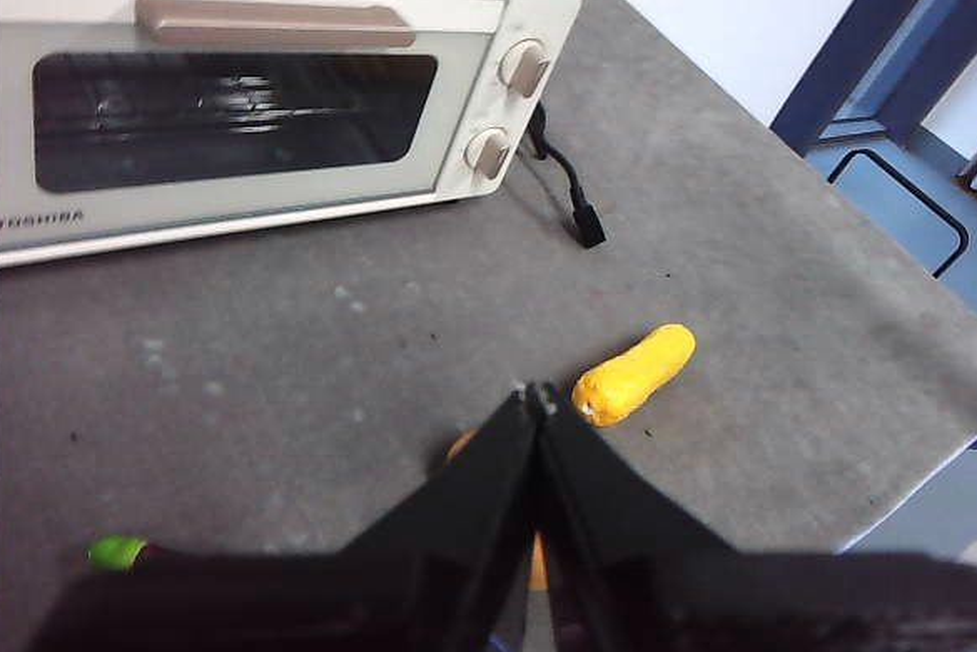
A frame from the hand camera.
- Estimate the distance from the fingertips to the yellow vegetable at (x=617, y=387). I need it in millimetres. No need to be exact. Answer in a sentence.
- It's 384 millimetres.
